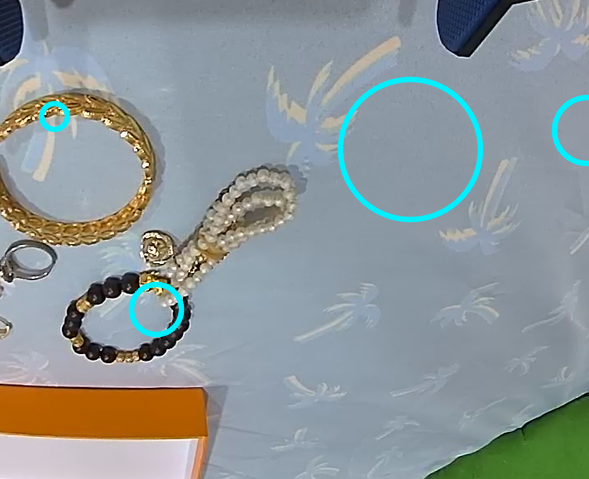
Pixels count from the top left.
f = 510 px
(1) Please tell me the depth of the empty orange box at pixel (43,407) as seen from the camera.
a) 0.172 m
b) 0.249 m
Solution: b)
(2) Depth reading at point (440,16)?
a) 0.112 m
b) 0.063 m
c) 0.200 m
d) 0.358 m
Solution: a)
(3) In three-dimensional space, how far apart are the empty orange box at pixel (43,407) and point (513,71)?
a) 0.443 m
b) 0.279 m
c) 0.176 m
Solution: b)
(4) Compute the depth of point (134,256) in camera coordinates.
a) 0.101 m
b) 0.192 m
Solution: b)
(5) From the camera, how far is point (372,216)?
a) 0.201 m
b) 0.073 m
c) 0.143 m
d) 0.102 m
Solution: a)
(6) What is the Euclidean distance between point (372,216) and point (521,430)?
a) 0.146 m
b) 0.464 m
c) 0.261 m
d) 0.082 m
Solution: b)
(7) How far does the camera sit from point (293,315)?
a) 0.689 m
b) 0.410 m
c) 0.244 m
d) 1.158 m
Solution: c)
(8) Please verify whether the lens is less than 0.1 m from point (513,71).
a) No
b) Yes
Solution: a)
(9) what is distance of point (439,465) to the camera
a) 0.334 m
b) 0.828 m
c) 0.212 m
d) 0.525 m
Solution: d)
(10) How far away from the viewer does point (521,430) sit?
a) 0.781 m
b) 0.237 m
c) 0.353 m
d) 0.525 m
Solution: d)
